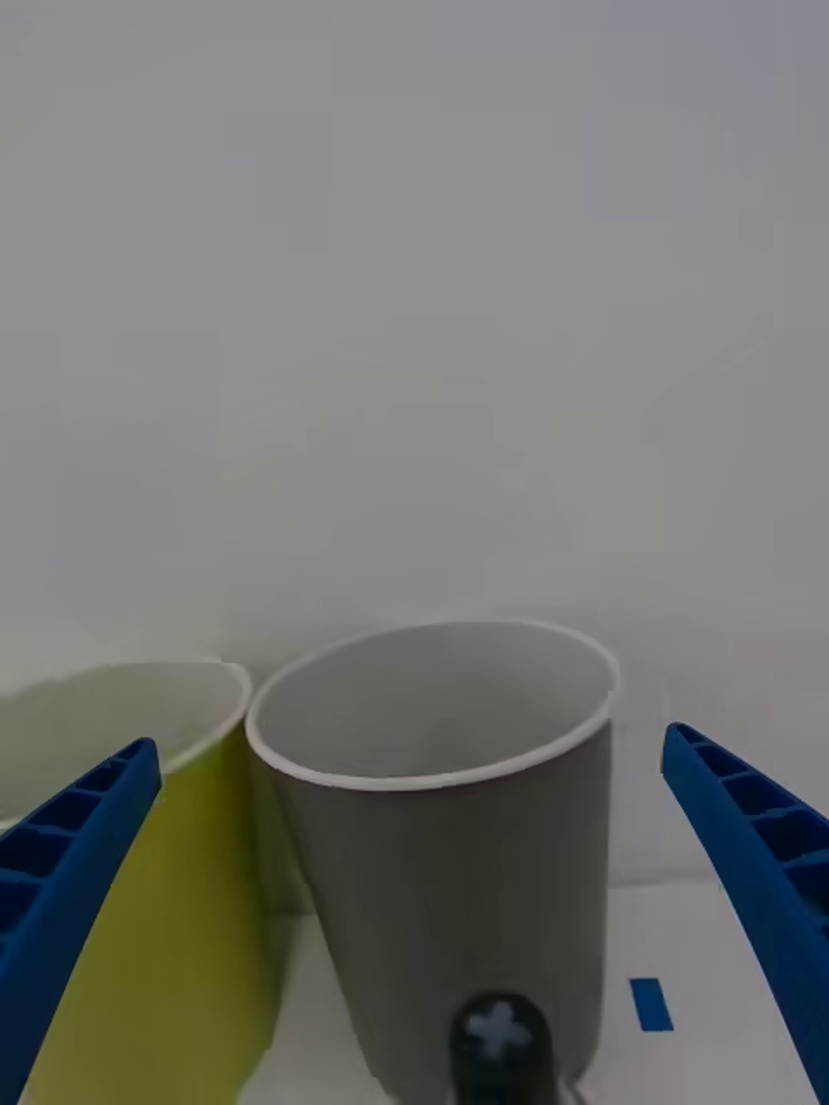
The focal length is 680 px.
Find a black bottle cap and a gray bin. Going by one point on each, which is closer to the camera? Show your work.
Black bottle cap: at (501, 1036), depth: about 19.1 cm
Gray bin: at (451, 812), depth: about 28.9 cm
Comparison: 19.1 < 28.9
Closer to the camera: black bottle cap
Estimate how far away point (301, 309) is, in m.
0.42
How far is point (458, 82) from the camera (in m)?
0.39
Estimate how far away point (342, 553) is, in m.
0.45
